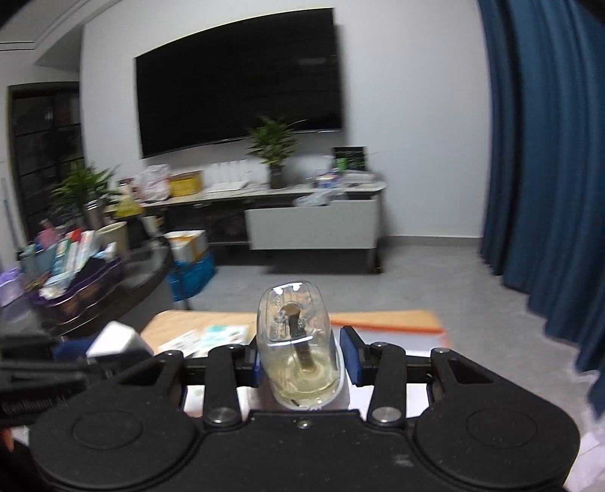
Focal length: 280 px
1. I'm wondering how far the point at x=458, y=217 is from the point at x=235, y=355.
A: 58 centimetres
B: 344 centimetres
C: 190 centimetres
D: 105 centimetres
C
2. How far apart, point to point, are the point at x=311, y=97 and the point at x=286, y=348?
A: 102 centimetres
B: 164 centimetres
B
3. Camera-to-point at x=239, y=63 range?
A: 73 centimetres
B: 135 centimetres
B
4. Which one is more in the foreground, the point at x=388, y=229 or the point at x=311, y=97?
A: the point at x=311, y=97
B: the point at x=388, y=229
A
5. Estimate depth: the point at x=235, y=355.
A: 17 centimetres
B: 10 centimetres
B
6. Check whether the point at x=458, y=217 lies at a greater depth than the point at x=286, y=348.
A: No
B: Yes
B
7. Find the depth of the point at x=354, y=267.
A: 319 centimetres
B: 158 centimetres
B
